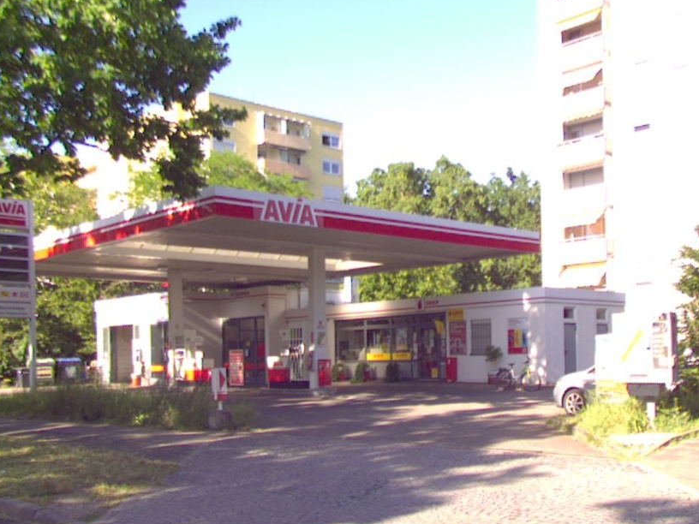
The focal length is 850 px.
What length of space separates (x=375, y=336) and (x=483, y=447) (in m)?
21.7

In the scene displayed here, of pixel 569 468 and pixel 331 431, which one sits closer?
pixel 569 468

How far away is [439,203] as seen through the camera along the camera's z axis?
5912 centimetres

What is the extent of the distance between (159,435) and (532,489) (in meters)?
9.41

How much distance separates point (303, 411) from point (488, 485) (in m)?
11.3

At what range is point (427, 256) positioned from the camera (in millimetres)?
30957

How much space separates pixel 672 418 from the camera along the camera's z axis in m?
12.6

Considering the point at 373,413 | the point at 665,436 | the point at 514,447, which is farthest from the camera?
the point at 373,413

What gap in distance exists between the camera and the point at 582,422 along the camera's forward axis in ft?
45.9

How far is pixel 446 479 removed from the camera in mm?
9999

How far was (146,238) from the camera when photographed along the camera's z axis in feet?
84.4

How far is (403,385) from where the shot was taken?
104 feet

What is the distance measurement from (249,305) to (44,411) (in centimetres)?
1734

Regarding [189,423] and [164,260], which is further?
[164,260]

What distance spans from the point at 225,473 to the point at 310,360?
15.8 metres

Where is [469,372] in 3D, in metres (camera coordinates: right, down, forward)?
(4.36, 3.88, 30.60)

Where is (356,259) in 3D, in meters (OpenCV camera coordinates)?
(0.29, -0.05, 32.27)

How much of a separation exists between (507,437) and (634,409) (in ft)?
7.36

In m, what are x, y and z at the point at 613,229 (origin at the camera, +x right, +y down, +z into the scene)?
(14.83, -1.74, 48.13)

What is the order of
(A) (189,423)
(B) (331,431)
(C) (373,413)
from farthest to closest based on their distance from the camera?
1. (C) (373,413)
2. (A) (189,423)
3. (B) (331,431)

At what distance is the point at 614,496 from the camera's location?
339 inches

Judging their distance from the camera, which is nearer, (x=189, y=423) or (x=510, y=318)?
(x=189, y=423)

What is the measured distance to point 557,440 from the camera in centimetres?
1354
